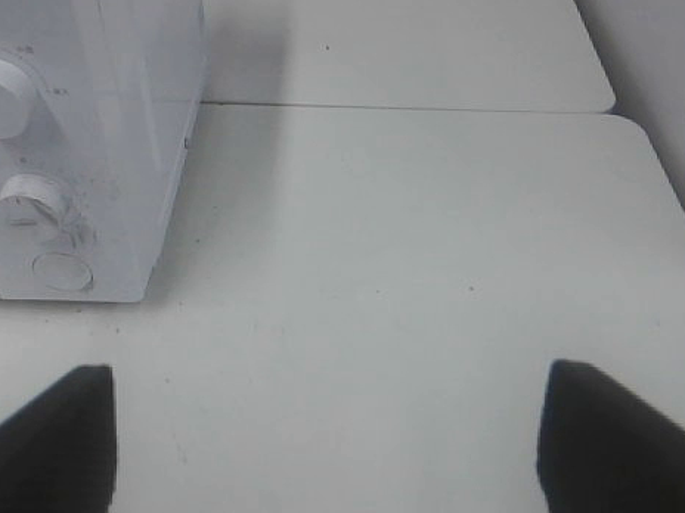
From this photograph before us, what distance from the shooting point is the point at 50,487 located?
94 mm

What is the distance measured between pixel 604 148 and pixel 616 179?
3.9 centimetres

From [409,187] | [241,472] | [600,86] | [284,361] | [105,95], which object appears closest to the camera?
[105,95]

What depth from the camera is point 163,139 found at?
19.81 inches

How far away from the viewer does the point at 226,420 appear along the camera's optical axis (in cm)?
44.6

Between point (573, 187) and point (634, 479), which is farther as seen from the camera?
point (573, 187)

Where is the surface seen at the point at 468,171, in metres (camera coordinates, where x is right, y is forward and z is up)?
(0.104, 0.610, 0.070)

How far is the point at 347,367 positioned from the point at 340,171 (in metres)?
0.192

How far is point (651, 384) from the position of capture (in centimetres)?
47.7

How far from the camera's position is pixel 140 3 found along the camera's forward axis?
0.435 meters

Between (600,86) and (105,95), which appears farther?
(600,86)

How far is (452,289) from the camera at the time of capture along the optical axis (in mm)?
523

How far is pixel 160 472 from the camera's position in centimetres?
42.3

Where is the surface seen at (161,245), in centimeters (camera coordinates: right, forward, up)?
(-12.8, 51.8, 0.8)

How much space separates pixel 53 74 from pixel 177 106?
0.196 meters

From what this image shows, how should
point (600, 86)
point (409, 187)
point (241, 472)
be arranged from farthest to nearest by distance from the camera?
1. point (600, 86)
2. point (409, 187)
3. point (241, 472)

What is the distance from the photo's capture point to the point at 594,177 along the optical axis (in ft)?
2.008

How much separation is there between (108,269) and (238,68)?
1.007ft

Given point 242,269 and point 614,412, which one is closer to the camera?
point 614,412

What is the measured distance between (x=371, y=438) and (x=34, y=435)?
364 millimetres

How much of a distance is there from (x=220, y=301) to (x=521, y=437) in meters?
0.214

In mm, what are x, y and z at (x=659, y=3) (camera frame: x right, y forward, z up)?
(282, 659, 226)

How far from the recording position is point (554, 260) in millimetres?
546
